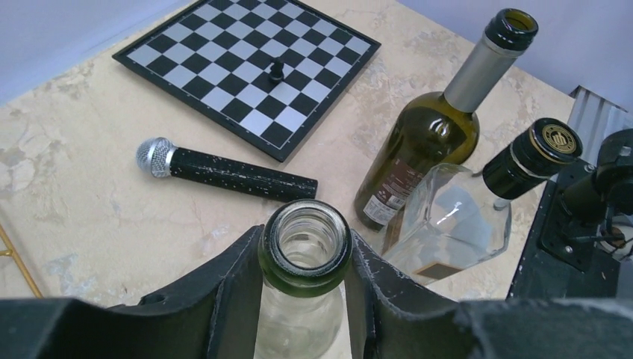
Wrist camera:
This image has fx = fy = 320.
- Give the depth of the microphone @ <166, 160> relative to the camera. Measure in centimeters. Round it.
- It's about 39 centimeters away.
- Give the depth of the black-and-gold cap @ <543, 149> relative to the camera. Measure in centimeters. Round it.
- It's about 16 centimeters away.
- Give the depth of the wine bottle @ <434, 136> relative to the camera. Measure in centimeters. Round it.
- It's about 27 centimeters away.
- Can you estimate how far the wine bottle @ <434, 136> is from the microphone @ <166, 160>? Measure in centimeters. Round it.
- 31 centimeters
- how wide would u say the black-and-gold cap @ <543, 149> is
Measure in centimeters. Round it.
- Something like 3 centimeters.
